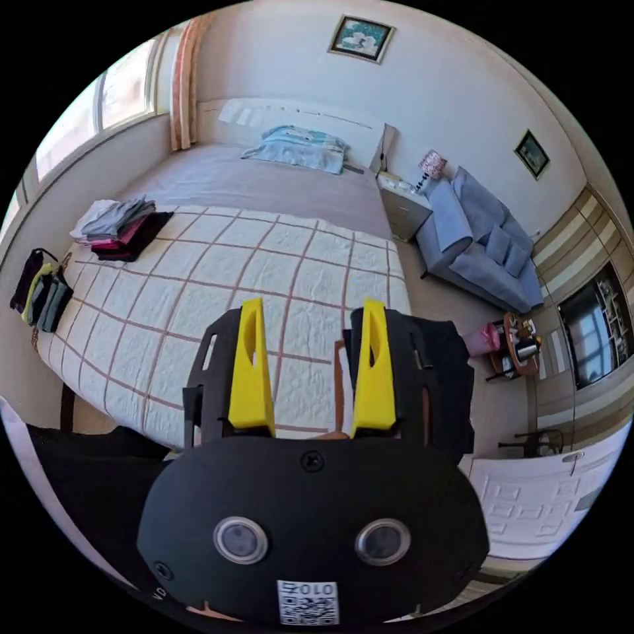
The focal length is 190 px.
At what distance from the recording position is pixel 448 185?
1245mm

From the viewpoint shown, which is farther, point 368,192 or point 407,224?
point 407,224

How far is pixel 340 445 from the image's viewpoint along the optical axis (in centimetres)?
4.8

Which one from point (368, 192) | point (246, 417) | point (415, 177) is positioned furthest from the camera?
point (415, 177)

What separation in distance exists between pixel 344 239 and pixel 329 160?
3.297ft

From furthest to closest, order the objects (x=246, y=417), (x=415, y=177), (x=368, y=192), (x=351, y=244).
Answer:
(x=415, y=177) > (x=368, y=192) > (x=351, y=244) > (x=246, y=417)

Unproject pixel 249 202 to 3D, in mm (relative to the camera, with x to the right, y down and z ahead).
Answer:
(-336, -583, 757)

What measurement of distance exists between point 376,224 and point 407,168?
1.402 meters

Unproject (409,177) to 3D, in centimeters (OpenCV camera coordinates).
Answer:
(102.3, -161.9, 155.7)

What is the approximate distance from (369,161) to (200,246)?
179.1 cm

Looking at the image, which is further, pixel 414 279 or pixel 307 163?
pixel 414 279

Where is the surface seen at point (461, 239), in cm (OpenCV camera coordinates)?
(113.0, -65.8, 112.6)

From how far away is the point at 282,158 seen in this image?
1.085 metres

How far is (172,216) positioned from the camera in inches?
24.52

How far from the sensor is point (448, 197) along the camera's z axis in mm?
1231

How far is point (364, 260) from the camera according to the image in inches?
29.05

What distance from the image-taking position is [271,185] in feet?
2.830

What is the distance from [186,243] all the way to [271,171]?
785 mm

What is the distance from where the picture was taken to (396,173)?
61.03 inches

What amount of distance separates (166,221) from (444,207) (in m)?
2.065

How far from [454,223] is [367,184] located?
0.789 meters

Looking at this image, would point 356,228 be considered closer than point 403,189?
Yes

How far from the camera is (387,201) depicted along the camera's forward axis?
1.485 m
